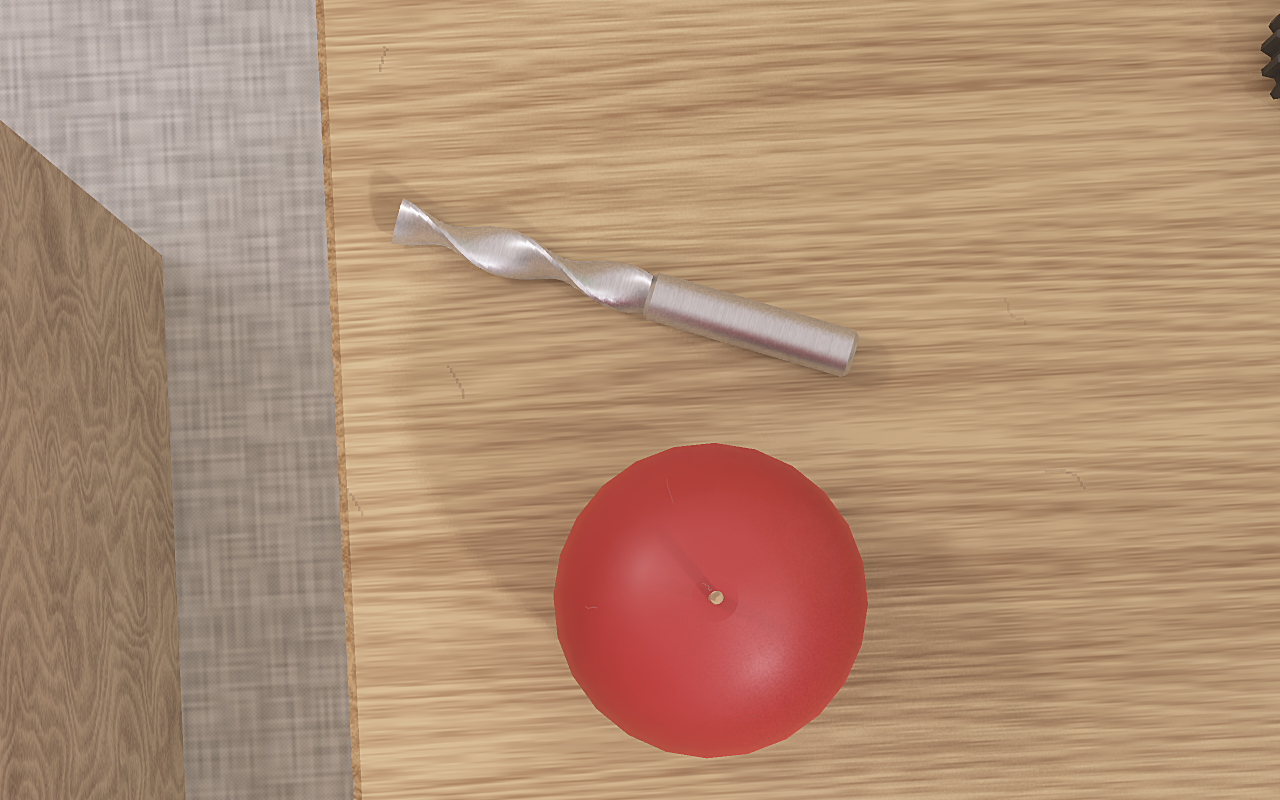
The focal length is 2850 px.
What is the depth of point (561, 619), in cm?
56.9
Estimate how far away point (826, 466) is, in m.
0.611
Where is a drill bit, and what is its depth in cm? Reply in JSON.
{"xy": [643, 293], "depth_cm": 60.6}
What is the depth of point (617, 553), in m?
0.556
